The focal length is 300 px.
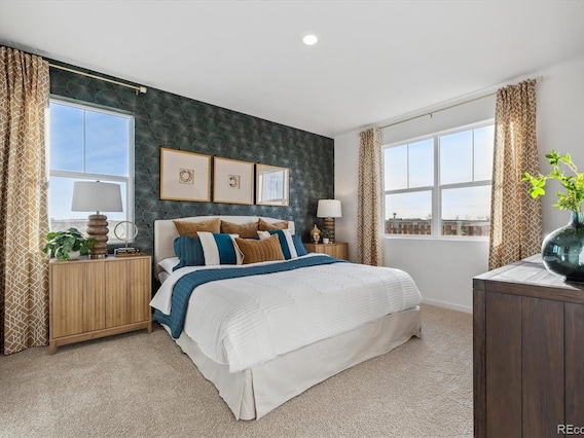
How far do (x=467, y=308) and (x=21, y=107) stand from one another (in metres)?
5.00

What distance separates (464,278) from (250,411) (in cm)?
307

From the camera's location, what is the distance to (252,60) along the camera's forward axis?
2.76 metres

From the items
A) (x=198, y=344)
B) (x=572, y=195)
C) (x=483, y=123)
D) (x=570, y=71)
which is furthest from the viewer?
(x=483, y=123)

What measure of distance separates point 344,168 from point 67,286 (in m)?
4.06

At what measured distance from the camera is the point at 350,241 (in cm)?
495

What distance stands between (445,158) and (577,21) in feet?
6.00

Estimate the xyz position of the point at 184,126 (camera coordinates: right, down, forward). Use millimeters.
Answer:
(-1306, -1121, 3624)

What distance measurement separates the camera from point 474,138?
143 inches

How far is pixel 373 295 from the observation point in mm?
2349

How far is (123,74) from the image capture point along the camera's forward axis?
3.08 meters

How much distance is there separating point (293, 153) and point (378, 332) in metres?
3.13

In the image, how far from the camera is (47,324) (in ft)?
8.82

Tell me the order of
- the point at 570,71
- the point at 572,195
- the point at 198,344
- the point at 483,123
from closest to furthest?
the point at 572,195, the point at 198,344, the point at 570,71, the point at 483,123

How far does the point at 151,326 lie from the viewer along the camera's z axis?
295cm

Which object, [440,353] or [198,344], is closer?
[198,344]

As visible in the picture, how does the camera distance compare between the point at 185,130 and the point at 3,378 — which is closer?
the point at 3,378

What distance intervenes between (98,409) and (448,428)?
198 centimetres

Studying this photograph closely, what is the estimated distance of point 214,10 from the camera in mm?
2121

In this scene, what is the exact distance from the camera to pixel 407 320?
2624 mm

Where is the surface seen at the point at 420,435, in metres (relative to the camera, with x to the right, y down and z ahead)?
(0.66, 1.12, 1.53)

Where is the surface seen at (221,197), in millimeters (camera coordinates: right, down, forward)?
(-927, -278, 3919)

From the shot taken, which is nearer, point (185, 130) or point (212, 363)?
point (212, 363)
